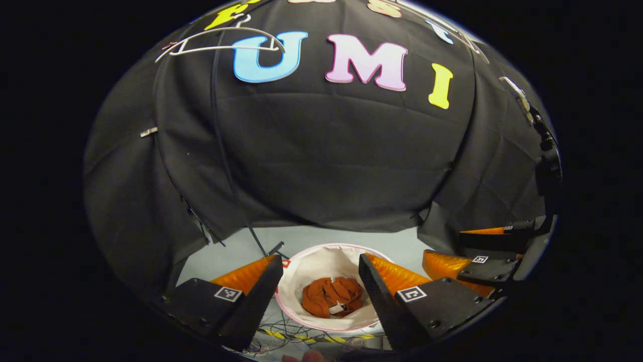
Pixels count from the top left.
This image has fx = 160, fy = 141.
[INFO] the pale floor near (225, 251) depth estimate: 34 inches
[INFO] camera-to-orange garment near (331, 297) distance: 17 inches
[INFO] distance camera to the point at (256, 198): 32 inches
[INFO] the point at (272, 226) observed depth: 39 inches
